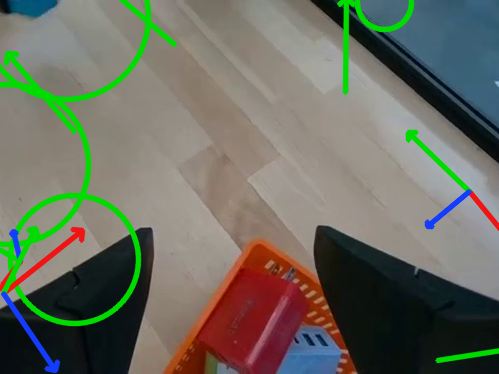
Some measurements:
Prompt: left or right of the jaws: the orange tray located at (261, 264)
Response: Right

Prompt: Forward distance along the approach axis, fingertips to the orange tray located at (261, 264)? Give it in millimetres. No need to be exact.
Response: ~111 millimeters

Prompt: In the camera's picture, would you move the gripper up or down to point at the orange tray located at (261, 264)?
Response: Down

